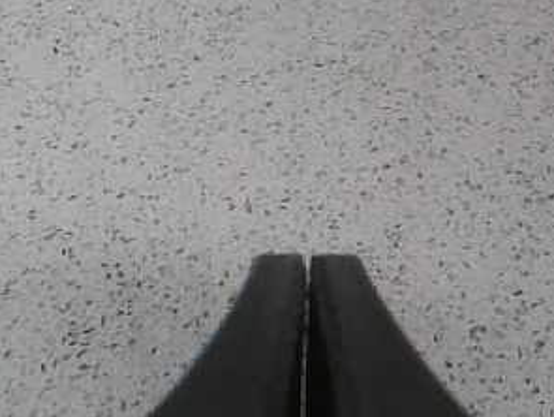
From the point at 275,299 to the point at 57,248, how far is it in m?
0.20

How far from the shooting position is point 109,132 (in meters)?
0.32

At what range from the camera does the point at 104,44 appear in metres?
0.34

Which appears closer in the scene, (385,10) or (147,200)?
(147,200)

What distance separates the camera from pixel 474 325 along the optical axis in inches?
10.51

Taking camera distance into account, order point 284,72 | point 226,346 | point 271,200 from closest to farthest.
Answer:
point 226,346 → point 271,200 → point 284,72

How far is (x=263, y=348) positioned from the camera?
3.66 inches

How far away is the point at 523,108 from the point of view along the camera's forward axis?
1.037 ft

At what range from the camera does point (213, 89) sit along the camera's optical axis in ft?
1.07

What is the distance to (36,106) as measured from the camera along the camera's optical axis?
32.6 cm

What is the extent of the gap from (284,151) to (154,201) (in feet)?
0.15

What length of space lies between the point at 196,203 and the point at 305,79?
0.07 metres

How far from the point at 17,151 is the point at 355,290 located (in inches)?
9.08

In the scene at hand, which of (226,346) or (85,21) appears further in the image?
(85,21)

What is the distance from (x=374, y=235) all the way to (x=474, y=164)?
0.145 feet

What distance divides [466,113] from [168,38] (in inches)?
4.51

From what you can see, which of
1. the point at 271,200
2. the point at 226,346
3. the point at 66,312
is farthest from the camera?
the point at 271,200

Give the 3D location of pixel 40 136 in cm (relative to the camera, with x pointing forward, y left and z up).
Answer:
(31.7, 8.0, 2.5)

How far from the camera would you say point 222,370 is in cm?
8.9

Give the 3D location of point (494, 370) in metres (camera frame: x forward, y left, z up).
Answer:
(0.259, -0.060, -0.044)

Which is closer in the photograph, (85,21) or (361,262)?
(361,262)

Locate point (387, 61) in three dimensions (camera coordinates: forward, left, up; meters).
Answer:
(0.333, -0.040, 0.054)

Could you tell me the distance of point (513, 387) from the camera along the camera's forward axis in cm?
25.5
